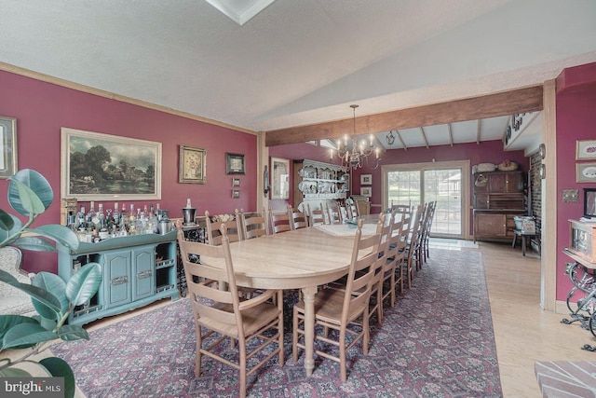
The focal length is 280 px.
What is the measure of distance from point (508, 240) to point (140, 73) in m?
7.69

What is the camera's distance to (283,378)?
189cm

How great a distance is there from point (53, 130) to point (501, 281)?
5756 millimetres

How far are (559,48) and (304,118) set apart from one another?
295 cm

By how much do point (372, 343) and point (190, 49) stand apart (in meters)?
3.19

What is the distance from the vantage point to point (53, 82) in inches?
112

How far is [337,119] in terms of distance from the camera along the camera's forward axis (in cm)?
458

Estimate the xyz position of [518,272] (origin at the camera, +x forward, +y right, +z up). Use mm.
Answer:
(4344, 3394, -1134)

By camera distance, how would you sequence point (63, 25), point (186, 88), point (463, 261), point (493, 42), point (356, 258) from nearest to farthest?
1. point (356, 258)
2. point (63, 25)
3. point (493, 42)
4. point (186, 88)
5. point (463, 261)

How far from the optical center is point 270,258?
2098mm

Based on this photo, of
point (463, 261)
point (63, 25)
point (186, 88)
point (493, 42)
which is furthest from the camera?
point (463, 261)

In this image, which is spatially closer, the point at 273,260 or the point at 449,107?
the point at 273,260

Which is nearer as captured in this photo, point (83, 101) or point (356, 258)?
point (356, 258)

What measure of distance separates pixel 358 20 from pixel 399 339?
2952 millimetres

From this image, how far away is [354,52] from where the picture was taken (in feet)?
10.6

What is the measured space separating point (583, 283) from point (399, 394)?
2.32 metres

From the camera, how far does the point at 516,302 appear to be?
3193mm

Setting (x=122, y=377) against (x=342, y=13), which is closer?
(x=122, y=377)

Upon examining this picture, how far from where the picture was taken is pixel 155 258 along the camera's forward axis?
10.7ft

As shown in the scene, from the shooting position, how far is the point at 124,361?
2.11m

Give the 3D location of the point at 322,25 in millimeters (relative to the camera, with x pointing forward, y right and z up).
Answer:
(2730, 239, 1678)

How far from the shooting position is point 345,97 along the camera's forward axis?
3734mm

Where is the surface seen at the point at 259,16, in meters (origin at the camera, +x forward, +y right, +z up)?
(2.52, -0.35, 1.63)
